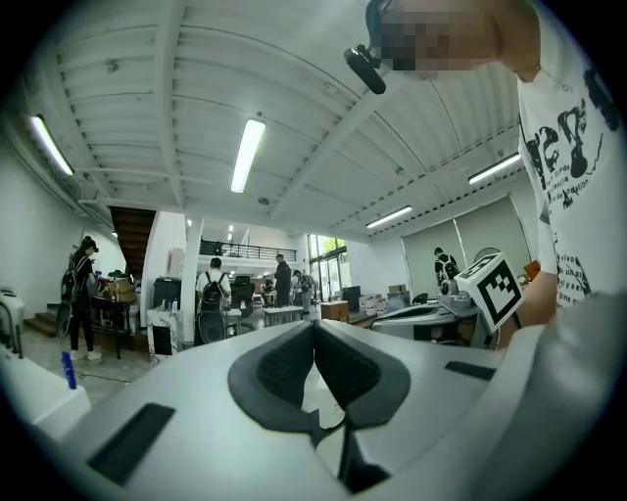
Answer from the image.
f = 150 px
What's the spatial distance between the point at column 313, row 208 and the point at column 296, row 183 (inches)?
50.1 inches
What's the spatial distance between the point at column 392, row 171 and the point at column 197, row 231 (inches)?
156.9 inches
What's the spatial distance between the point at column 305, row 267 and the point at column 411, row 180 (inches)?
219.1 inches
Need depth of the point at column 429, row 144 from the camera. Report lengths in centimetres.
169.5 centimetres
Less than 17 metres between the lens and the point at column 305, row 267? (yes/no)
yes
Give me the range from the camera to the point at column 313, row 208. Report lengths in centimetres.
363.2 centimetres
